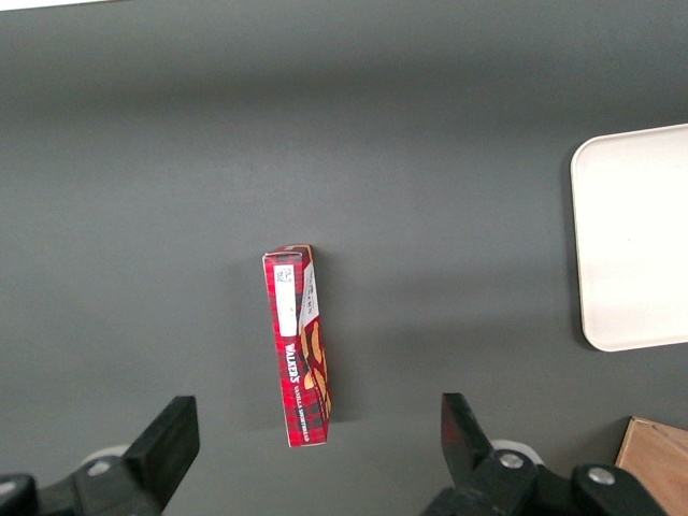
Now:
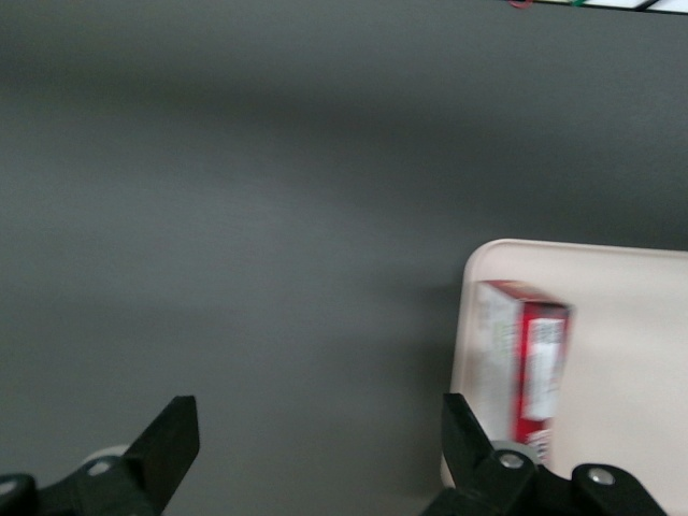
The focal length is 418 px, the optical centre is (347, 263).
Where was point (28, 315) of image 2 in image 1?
[225, 286]
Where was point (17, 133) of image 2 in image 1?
[193, 140]
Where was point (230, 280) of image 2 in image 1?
[386, 218]
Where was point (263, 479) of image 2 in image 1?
[441, 375]
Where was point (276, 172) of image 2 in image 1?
[407, 124]
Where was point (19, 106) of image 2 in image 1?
[191, 118]
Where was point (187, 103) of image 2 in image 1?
[326, 85]
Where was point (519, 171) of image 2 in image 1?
[597, 80]
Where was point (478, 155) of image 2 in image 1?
[563, 75]
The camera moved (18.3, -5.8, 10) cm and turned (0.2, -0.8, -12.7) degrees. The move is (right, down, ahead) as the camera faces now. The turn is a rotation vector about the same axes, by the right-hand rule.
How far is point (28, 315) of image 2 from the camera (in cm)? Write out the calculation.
Same point in image 1: (225, 286)
Lens distortion: small
Corrected for the turn = (225, 286) rotated by (-0.2, 0.8, 12.7) degrees = (229, 261)
Disparity in x = 229 - 28 = 201 px
Pixels from centre = 229 - 347 = -118 px
Depth = (focal length * move right - pixels from centre * move ahead) / disparity = (418 * 18.3 - (-118) * 10) / 201 = (7649.4 - (-1180)) / 201 = 8829.4 / 201 = 43.9 cm
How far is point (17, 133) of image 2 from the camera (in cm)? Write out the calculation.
Same point in image 1: (193, 140)
Lens distortion: small
Corrected for the turn = (193, 140) rotated by (-0.2, 0.8, 12.7) degrees = (230, 112)
Disparity in x = 230 - 17 = 213 px
Pixels from centre = 230 - 347 = -117 px
Depth = (focal length * move right - pixels from centre * move ahead) / disparity = (418 * 18.3 - (-117) * 10) / 213 = (7649.4 - (-1170)) / 213 = 8819.4 / 213 = 41.4 cm
